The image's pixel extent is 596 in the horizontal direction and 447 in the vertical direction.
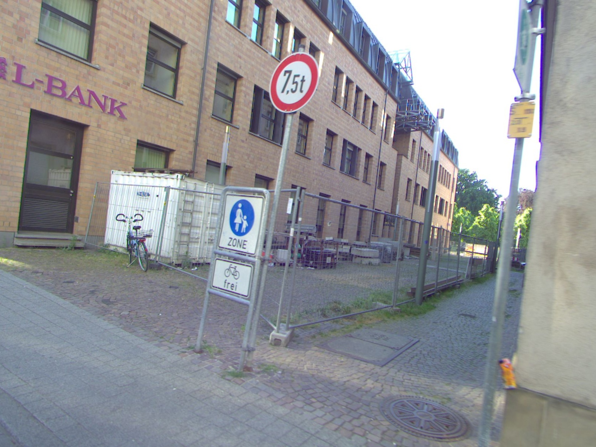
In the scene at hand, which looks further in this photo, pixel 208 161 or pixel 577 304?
pixel 208 161

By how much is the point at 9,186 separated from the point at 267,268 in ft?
30.3

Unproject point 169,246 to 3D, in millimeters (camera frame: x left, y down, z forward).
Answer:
(3387, 574, 9723)

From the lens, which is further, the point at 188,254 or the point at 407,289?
the point at 407,289

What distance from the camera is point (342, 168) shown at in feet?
81.1

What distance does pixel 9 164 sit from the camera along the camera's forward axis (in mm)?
9498

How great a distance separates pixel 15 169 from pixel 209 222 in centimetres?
501

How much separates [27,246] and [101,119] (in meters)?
4.10

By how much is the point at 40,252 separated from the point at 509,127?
1093 centimetres

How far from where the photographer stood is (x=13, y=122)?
375 inches

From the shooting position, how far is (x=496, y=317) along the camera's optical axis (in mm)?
8454

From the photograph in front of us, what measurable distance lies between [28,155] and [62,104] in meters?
1.64

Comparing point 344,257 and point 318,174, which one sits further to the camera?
point 318,174

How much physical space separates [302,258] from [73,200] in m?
7.55

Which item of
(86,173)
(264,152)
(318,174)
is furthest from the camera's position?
(318,174)

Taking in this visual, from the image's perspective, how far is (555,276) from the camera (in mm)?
2086

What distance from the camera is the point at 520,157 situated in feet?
7.08

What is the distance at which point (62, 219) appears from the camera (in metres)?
10.9

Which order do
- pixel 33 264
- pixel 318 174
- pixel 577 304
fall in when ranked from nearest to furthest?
1. pixel 577 304
2. pixel 33 264
3. pixel 318 174

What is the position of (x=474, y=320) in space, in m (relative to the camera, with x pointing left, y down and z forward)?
(-3.87, 2.04, 7.94)

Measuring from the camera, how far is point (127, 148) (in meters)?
12.0

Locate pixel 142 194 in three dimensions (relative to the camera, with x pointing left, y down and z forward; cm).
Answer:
(432, -77, 1031)

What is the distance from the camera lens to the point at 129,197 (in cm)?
1066
